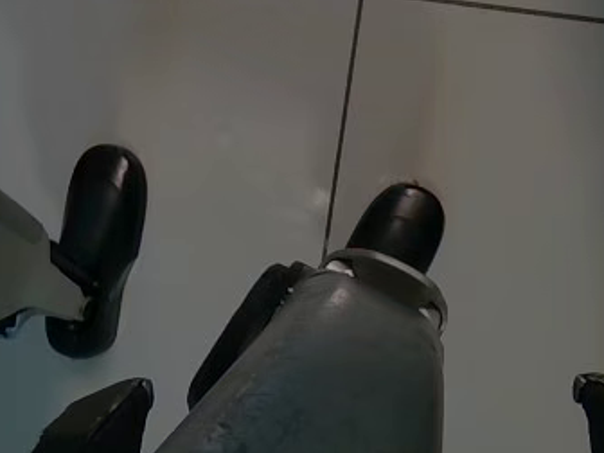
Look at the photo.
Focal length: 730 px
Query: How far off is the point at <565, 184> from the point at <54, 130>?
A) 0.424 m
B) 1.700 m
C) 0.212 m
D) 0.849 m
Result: A)
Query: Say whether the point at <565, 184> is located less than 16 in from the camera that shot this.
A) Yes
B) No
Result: B)
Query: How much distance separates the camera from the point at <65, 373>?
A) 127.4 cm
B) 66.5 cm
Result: B)
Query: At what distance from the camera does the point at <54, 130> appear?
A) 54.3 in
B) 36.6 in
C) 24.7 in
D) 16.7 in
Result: C)
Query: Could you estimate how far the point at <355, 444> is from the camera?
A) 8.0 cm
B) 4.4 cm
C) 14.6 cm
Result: C)
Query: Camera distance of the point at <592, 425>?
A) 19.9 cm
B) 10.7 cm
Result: B)
